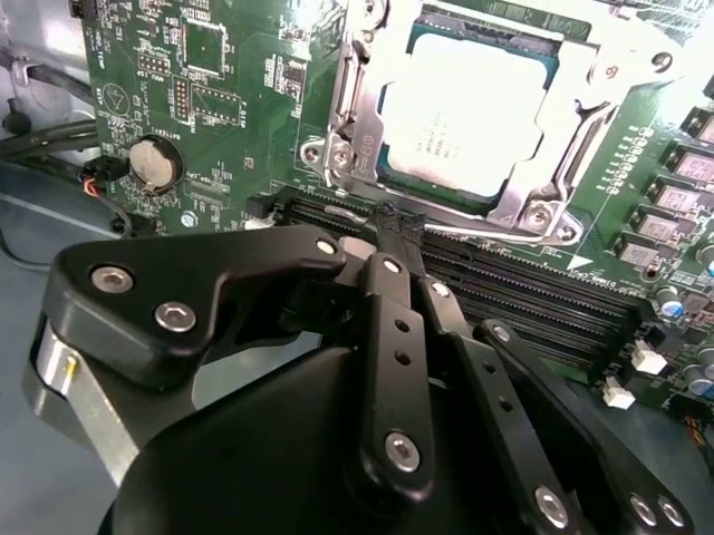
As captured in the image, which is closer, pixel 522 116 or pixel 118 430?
pixel 118 430

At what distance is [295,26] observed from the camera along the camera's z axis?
0.142m

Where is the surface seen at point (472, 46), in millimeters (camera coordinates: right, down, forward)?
(33, -62, 124)

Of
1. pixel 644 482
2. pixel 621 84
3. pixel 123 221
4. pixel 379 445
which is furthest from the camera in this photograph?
pixel 123 221

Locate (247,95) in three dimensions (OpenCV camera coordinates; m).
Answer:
(-0.039, -0.061, 0.159)

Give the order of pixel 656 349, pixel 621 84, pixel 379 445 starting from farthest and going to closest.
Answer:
pixel 656 349
pixel 621 84
pixel 379 445

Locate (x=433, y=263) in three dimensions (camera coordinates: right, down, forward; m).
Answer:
(0.030, -0.001, 0.170)

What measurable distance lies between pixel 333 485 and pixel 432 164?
0.109 metres

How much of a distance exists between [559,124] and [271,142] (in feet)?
0.323

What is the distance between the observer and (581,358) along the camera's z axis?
0.564ft

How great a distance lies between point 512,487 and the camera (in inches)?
2.59

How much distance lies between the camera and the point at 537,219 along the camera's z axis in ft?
0.481

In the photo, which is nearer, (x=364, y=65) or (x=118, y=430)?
(x=118, y=430)

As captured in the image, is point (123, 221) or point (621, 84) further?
point (123, 221)

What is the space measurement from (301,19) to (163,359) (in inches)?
4.68

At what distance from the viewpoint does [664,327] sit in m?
0.145

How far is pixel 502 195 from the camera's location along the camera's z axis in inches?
5.70

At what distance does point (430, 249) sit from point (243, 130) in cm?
8.3

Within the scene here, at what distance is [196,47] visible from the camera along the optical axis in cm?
15.5

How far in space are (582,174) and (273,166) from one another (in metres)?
0.108

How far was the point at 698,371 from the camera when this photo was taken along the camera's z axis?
6.32 inches

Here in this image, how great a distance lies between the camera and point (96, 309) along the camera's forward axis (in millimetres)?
66

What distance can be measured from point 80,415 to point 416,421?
0.053 metres
